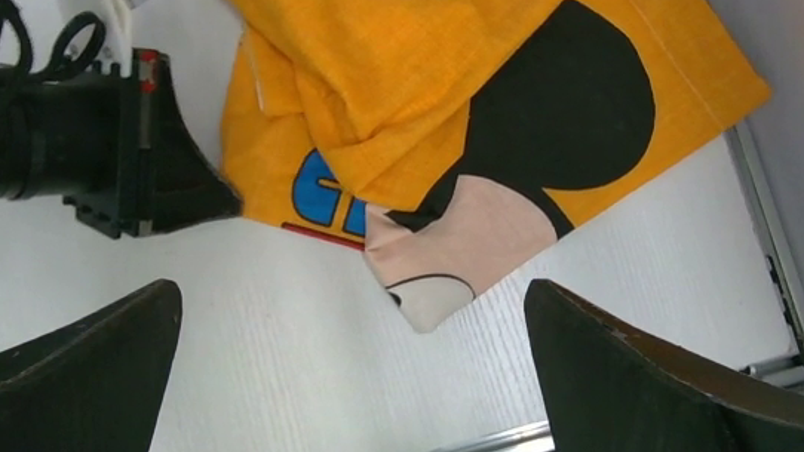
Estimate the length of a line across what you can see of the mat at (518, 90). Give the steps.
True span ≈ 37.0 cm
Edges: (229, 90), (769, 90)
Span in pixels = 769 − 229 = 540 px
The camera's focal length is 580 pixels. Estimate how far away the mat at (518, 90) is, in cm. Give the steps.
Depth = focal length × true span ÷ span in pixels = 580 × 37.0 ÷ 540 = 39.7 cm
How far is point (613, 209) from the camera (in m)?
0.390
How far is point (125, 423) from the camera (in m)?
0.114
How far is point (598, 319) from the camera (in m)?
0.112
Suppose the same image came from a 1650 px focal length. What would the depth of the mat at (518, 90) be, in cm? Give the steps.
Depth = focal length × true span ÷ span in pixels = 1650 × 37.0 ÷ 540 = 113.1 cm
